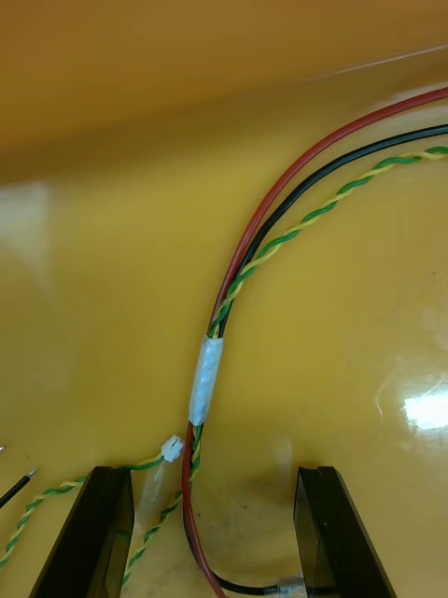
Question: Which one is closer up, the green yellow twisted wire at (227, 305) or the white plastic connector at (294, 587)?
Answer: green yellow twisted wire

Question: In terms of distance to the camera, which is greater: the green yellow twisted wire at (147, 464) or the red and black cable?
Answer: green yellow twisted wire

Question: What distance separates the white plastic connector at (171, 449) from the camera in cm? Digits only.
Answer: 9.8

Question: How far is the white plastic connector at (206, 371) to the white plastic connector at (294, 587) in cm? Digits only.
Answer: 7.9

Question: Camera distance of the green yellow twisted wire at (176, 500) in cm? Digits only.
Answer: 10.3

